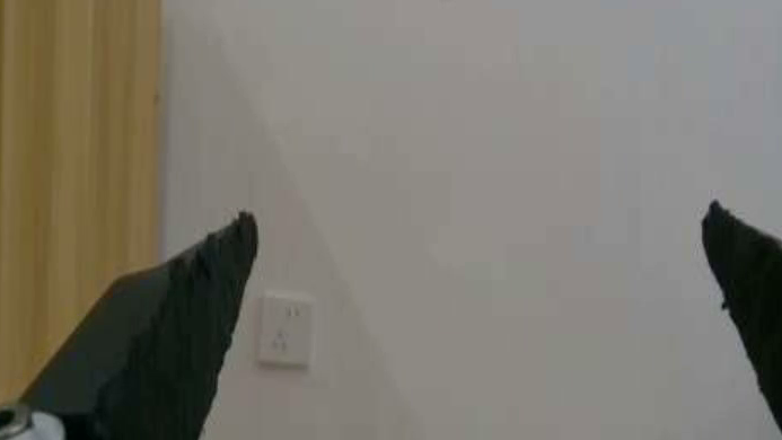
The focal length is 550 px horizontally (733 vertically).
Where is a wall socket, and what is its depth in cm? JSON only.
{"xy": [286, 343], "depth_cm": 90.4}
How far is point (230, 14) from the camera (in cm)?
87.0
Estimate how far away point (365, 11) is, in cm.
90.8
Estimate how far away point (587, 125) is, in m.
0.987
